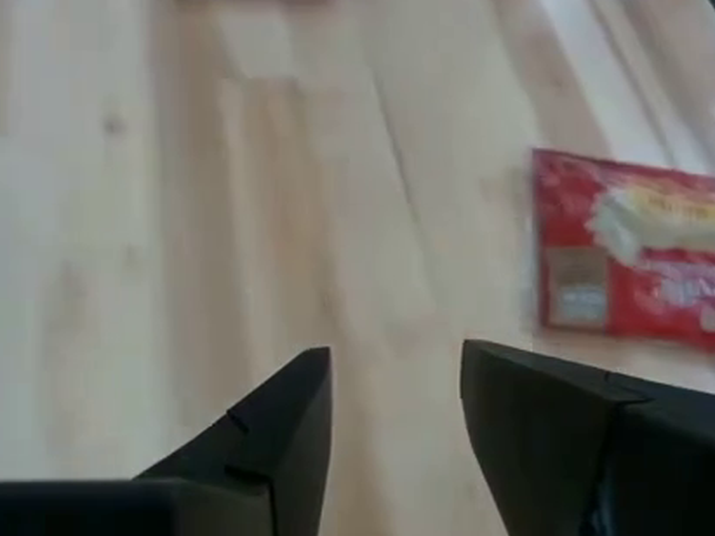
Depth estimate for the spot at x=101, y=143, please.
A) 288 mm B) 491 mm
A)
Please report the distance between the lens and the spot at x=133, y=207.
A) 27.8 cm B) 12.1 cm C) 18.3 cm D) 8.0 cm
A)
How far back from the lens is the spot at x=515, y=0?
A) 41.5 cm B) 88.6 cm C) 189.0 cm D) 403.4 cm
A)
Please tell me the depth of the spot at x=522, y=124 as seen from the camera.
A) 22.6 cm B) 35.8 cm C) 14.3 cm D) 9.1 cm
B)
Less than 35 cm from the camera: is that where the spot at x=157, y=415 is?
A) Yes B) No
A)
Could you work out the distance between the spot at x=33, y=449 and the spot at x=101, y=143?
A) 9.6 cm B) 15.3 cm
B)
